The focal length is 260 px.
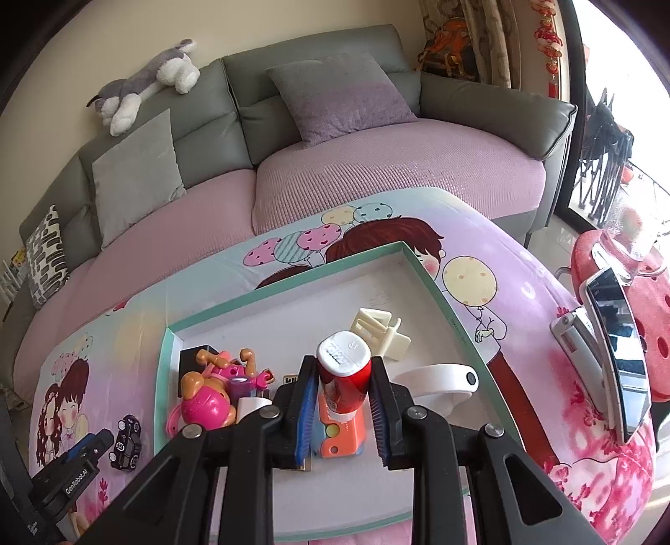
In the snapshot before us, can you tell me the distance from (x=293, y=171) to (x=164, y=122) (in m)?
0.62

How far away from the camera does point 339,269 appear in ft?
0.87

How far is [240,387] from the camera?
0.555 feet

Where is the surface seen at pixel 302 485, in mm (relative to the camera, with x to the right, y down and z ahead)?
(-29, 145, 158)

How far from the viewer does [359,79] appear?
63.3cm

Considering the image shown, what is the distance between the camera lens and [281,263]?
326 mm

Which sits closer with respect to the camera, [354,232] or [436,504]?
[436,504]

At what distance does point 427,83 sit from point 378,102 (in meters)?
0.38

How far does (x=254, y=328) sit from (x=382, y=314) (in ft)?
0.48

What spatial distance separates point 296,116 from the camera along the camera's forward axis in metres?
0.66

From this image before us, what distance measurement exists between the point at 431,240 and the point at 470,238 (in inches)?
2.02

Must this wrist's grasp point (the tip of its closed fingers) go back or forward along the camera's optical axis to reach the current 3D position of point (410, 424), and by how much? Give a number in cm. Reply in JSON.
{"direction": "back", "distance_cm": 5.5}

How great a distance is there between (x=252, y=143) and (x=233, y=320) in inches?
31.53

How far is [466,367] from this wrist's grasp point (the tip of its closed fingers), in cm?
8.9

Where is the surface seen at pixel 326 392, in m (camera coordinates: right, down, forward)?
(-0.006, 0.045, 0.116)

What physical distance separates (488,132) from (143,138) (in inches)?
45.68

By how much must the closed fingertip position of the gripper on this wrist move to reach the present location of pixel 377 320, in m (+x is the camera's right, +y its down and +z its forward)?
(0.026, -0.020, 0.055)

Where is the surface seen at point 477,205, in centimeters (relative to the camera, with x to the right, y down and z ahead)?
(31.1, -20.5, 49.9)

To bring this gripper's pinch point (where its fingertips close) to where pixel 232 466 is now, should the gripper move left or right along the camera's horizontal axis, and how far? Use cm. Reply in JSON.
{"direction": "left", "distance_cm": 2.9}

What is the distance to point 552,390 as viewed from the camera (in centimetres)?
15.2

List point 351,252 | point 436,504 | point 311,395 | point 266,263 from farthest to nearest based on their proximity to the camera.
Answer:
point 266,263, point 351,252, point 311,395, point 436,504

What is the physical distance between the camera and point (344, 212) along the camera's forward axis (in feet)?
1.25

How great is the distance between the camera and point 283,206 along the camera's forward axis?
0.47 m

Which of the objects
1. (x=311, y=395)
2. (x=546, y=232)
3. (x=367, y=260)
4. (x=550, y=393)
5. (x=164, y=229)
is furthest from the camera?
(x=546, y=232)

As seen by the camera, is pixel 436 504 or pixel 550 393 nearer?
pixel 436 504

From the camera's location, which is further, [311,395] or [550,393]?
[550,393]

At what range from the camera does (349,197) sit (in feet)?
1.47
